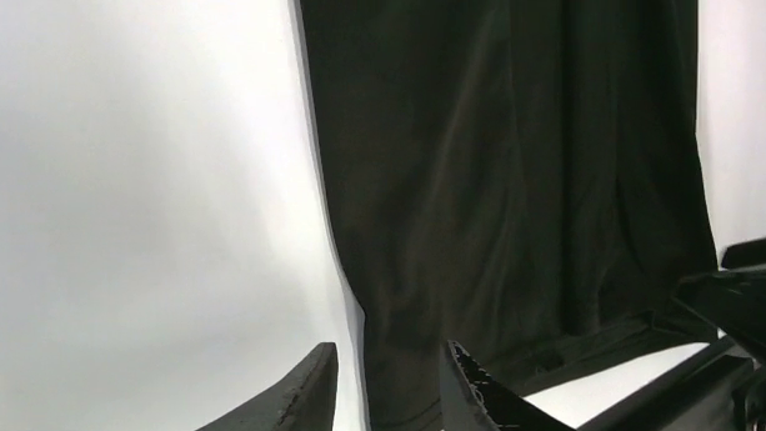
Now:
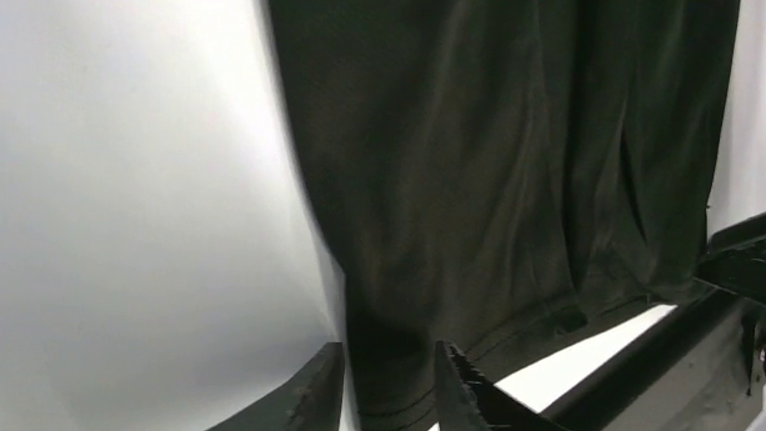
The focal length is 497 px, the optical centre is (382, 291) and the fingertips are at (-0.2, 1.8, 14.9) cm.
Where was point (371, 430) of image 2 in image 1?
out of view
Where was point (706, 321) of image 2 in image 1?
[693, 392]
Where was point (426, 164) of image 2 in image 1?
[427, 237]
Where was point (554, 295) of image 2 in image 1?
[535, 340]
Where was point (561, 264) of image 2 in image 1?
[542, 314]
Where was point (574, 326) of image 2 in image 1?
[553, 366]
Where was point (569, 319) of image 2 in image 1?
[548, 360]
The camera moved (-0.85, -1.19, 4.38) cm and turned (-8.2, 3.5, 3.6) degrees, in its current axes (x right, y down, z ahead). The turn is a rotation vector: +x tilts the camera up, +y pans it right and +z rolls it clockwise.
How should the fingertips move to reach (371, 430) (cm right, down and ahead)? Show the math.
In image 1: out of view, so can't triangulate
Depth ≈ 14.7 cm
Right of the camera = (x - centre x) * depth / focal length = (371 - 382) * 14.7 / 497 = -0.3 cm
Down from the camera = (y - centre y) * depth / focal length = (430 - 291) * 14.7 / 497 = 4.1 cm
From the fingertips = (right, down, depth) - fingertips = (-0.3, 4.1, 14.7) - (-0.2, 1.8, 14.9) = (-0.1, 2.3, -0.2) cm
If I closed now, would that point be between the fingertips? maybe
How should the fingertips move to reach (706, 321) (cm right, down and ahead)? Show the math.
In image 1: (693, 392)
Lens distortion: small
Without the rotation = (693, 392) rotated by (8.2, -3.5, -3.6) degrees = (651, 300)
Disparity in x = 651 - 706 = -55 px
Pixels from centre = 651 - 382 = 269 px
Depth = (focal length * move right - pixels from centre * move ahead) / disparity = (497 * (-0.85) - 269 * 4.38) / (-55) = (-422.45 - 1178.22) / (-55) = -1600.67 / (-55) = 29.1 cm
Right of the camera ≈ 19.5 cm
Down from the camera ≈ 1.8 cm
From the fingertips = (right, down, depth) - fingertips = (19.5, 1.8, 29.1) - (-0.2, 1.8, 14.9) = (19.7, 0.0, 14.2) cm
If I closed now, would that point be between the fingertips? no
